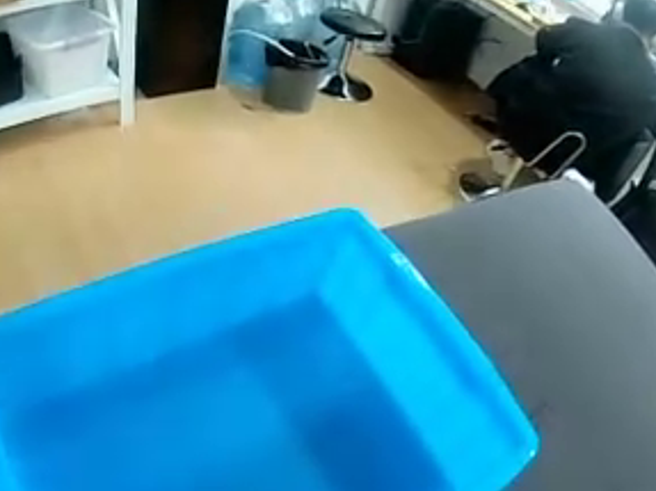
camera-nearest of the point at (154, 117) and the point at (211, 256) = point at (211, 256)
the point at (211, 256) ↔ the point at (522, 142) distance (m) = 1.703
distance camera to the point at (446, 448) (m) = 0.252
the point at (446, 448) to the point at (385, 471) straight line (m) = 0.039
